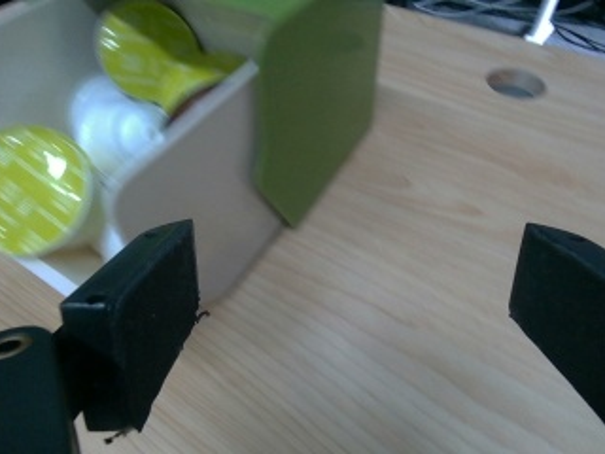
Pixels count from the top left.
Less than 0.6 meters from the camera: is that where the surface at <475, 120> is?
Yes
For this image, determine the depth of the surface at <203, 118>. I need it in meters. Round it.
Roughly 0.15 meters
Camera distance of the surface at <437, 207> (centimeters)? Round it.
Roughly 27 centimeters
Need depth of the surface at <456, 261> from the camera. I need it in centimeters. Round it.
Roughly 24 centimeters
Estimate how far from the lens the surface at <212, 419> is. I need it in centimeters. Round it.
Roughly 19 centimeters
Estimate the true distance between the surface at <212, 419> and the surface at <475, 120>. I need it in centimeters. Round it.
Roughly 28 centimeters
